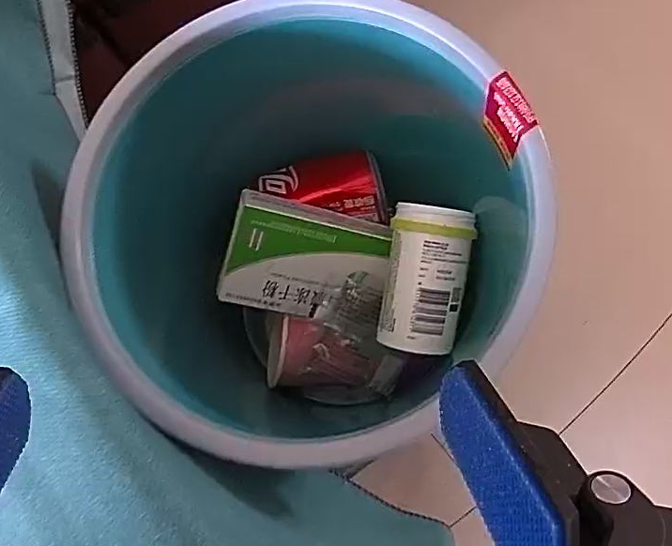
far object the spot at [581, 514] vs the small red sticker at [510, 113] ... the small red sticker at [510, 113]
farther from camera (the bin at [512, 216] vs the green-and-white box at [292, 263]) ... the green-and-white box
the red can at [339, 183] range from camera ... 15.7 inches
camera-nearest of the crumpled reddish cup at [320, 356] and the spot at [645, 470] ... the crumpled reddish cup at [320, 356]
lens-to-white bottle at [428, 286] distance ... 13.4 inches
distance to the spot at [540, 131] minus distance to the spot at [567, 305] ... -15.9 inches
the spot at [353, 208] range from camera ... 15.8 inches
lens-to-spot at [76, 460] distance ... 7.3 inches
